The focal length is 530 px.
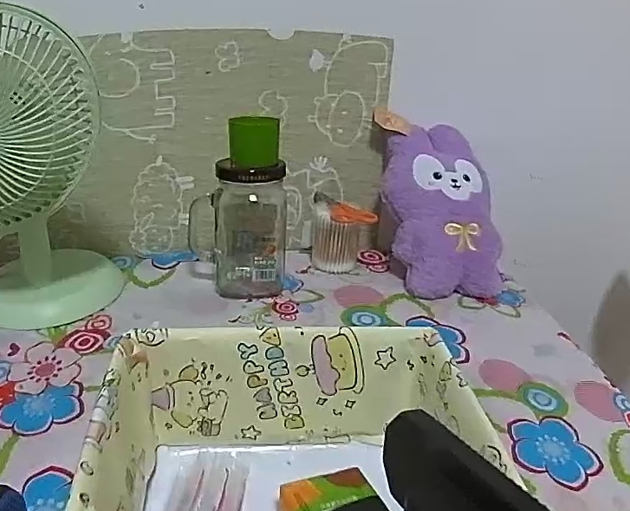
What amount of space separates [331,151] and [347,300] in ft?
0.671

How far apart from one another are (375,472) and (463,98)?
1.701ft

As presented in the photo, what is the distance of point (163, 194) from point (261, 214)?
17.9 cm

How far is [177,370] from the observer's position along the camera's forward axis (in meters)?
0.306

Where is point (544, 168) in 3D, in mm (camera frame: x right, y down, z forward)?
(339, -136, 732)

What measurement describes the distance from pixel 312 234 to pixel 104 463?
459mm

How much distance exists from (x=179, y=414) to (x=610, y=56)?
2.517ft

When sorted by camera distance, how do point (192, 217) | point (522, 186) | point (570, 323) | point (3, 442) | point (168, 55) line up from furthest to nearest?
1. point (570, 323)
2. point (522, 186)
3. point (192, 217)
4. point (168, 55)
5. point (3, 442)

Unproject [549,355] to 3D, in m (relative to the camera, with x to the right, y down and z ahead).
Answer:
(0.239, 0.092, 0.496)

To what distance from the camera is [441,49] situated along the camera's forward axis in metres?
0.643

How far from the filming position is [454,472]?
0.080 metres

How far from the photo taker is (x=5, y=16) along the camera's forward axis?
344 millimetres

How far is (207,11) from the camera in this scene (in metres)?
0.574

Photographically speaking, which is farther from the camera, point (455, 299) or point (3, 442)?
point (455, 299)

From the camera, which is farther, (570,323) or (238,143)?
(570,323)

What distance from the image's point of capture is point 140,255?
654mm

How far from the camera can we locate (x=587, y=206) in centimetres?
77.0

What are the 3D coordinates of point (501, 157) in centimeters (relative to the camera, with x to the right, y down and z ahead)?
(26.2, -14.3, 71.3)

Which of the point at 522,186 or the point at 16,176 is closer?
the point at 16,176

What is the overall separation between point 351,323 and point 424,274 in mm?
114

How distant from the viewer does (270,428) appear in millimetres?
327

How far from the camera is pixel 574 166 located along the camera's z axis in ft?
2.426

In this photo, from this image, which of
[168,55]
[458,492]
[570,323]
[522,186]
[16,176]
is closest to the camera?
[458,492]
